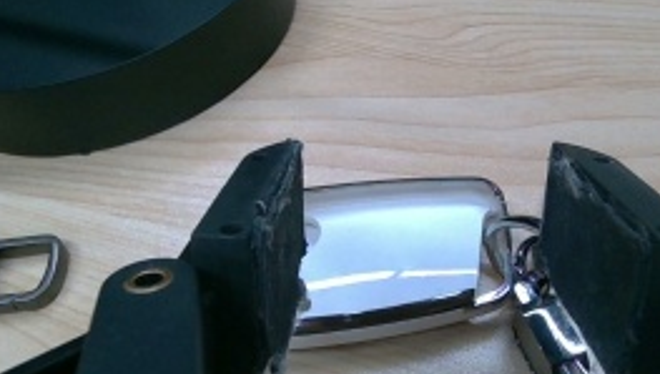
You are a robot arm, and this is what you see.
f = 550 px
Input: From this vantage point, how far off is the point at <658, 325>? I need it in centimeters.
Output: 7.1 cm
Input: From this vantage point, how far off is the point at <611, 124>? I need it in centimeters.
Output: 16.5 cm
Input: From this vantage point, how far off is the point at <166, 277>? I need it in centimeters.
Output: 7.2 cm
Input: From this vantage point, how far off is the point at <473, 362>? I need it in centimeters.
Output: 12.7 cm
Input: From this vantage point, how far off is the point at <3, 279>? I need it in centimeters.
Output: 16.3 cm
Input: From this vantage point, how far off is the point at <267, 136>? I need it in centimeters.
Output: 18.3 cm
